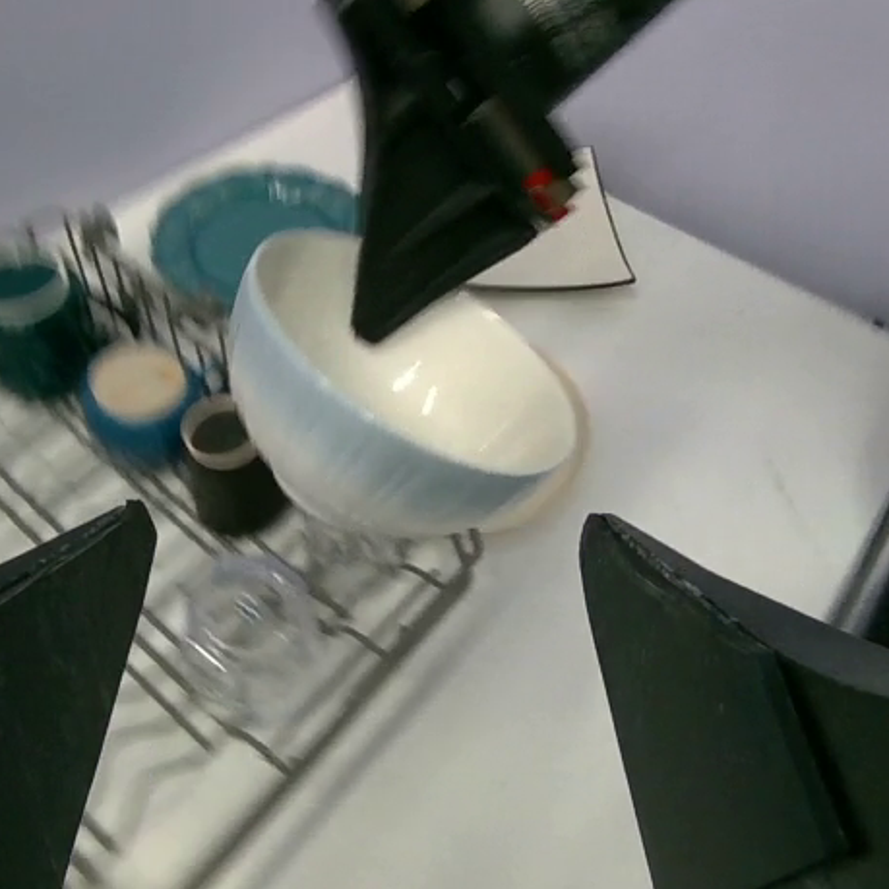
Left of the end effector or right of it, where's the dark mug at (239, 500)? Going by the photo, left.
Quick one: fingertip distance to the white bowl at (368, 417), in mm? About 52 millimeters from the white bowl at (368, 417).
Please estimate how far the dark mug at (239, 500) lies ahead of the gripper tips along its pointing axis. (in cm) 19.6 centimeters more.
